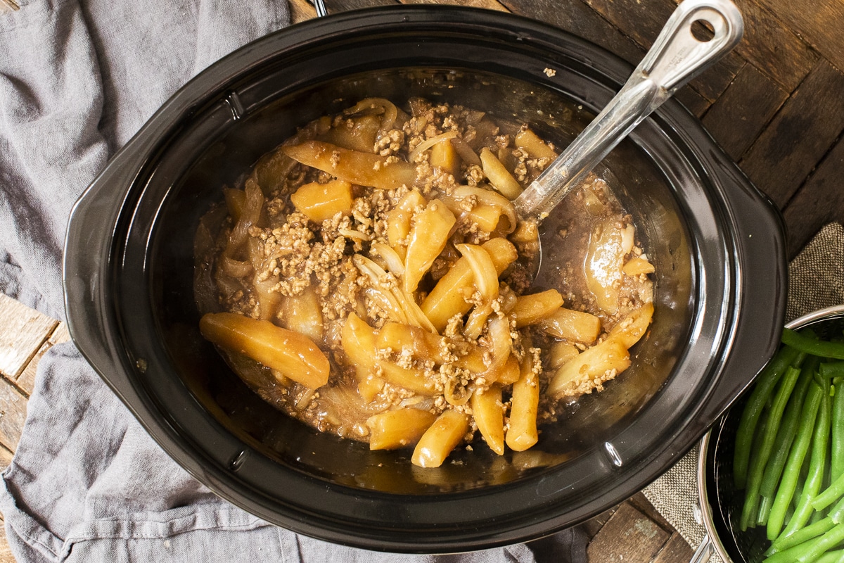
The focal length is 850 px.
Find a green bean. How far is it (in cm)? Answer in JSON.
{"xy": [766, 447], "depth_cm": 49.8}
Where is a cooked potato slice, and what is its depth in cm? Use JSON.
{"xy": [353, 165], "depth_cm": 44.0}
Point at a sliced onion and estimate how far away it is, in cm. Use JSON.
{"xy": [392, 296], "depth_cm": 43.6}
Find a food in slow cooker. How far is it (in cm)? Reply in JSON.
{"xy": [415, 280], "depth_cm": 43.0}
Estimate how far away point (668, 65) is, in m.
0.35
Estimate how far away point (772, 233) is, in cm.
39.4
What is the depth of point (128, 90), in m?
0.51
